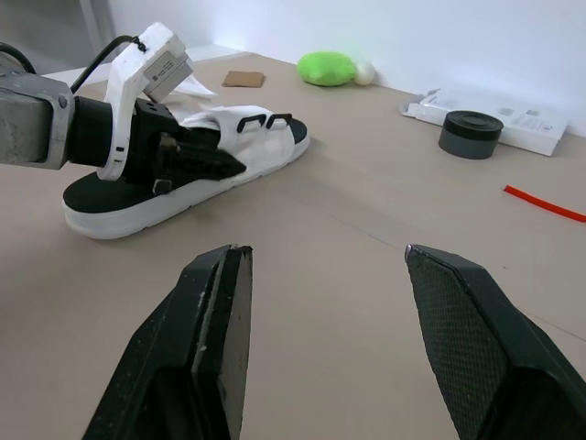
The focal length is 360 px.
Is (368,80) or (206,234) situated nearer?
(206,234)

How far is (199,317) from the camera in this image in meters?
0.063

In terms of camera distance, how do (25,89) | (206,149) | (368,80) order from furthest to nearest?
(368,80) > (206,149) > (25,89)

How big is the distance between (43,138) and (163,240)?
11.0cm

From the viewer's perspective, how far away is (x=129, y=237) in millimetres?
298

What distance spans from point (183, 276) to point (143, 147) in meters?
0.229

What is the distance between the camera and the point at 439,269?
3.20 inches

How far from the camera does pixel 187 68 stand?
26.5cm

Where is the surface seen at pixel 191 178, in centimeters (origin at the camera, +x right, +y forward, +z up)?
(-8.9, 31.2, 3.7)

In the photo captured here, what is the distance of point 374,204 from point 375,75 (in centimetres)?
41.6

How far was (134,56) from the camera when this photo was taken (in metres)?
0.252

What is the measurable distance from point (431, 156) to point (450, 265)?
41.0cm

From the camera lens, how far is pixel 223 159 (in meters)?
0.319

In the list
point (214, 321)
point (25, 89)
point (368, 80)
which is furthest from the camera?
point (368, 80)

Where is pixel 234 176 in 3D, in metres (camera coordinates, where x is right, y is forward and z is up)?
(-0.056, 0.343, 0.042)

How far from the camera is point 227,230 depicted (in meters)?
0.313

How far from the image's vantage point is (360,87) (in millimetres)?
679

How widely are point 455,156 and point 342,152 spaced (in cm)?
14.6

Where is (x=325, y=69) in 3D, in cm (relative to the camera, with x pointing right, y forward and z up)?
(5.6, 63.5, 26.9)

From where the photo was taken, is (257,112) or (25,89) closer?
(25,89)

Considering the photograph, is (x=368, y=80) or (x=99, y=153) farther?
(x=368, y=80)

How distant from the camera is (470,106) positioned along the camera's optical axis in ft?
1.738

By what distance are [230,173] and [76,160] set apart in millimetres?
123
